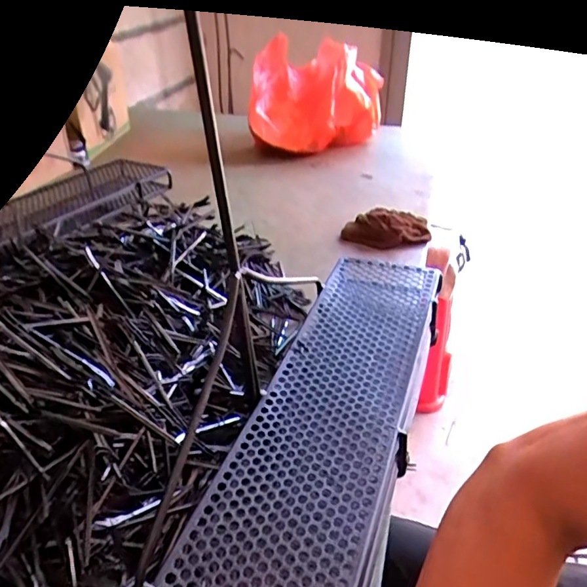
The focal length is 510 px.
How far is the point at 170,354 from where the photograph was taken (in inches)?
21.47

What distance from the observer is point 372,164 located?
1.08 m

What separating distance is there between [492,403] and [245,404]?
2.092ft

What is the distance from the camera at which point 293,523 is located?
412 mm

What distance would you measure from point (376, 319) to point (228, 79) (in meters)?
1.33

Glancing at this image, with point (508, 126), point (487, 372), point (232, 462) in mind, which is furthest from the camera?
point (487, 372)

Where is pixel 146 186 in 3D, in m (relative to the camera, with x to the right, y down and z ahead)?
(-0.294, -0.214, 1.026)

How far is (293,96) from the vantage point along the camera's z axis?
119.6cm

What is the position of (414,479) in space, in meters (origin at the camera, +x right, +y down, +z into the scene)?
(0.275, 0.422, 1.166)

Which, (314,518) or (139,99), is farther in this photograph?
(139,99)

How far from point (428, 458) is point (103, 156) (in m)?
1.07

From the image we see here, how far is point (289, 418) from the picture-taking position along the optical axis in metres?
0.51

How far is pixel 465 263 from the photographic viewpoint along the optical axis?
3.854 ft

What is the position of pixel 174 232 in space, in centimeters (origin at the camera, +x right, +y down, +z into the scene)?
(-14.6, -7.5, 63.0)

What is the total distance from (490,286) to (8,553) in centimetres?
89.9

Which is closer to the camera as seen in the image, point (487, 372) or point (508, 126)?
point (508, 126)

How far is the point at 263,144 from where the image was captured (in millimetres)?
1200

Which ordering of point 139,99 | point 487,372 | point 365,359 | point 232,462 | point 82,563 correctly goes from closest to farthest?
point 82,563 < point 232,462 < point 365,359 < point 487,372 < point 139,99

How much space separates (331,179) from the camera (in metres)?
1.11

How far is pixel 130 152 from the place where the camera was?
127.4 centimetres

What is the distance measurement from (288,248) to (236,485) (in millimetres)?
486

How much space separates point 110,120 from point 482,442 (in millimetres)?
1140

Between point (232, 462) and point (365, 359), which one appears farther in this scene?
point (365, 359)
